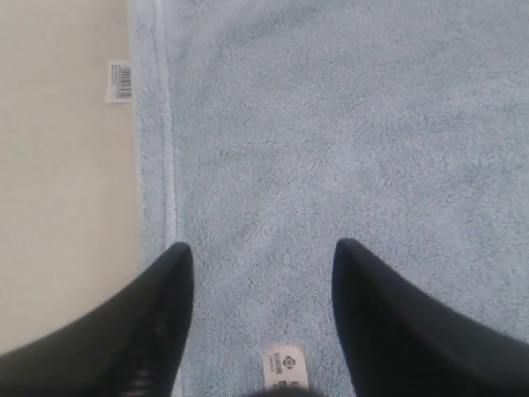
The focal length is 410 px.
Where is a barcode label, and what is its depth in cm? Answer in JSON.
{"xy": [118, 80], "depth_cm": 27.4}
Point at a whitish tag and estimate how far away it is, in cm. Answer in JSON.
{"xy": [284, 367], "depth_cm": 20.3}
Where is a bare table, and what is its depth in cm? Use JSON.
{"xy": [59, 207], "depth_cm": 25.7}
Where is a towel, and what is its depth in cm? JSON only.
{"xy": [348, 140], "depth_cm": 22.6}
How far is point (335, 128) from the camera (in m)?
0.23
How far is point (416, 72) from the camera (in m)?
0.23
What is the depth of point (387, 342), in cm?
7.8
